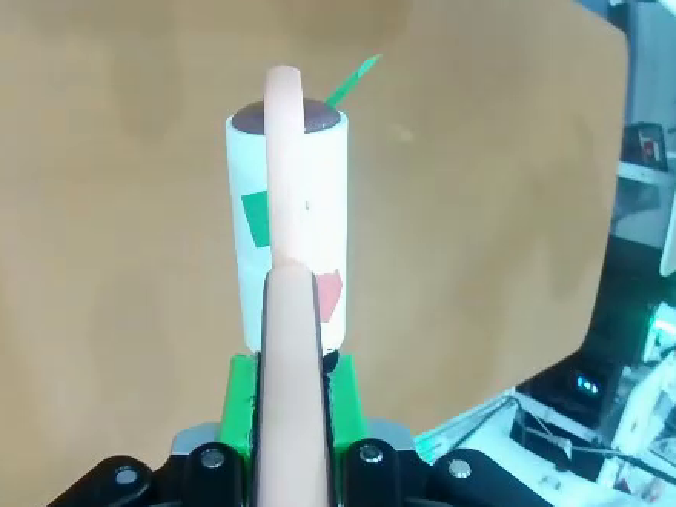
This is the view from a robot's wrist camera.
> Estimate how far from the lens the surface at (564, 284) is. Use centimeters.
87.9 centimeters
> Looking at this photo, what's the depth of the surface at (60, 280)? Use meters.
0.347 meters
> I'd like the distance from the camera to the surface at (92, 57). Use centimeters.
32.2 centimeters
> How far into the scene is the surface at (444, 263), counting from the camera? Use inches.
24.7 inches
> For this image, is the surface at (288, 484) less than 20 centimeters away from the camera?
yep
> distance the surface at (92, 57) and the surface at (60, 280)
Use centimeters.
15.2 centimeters
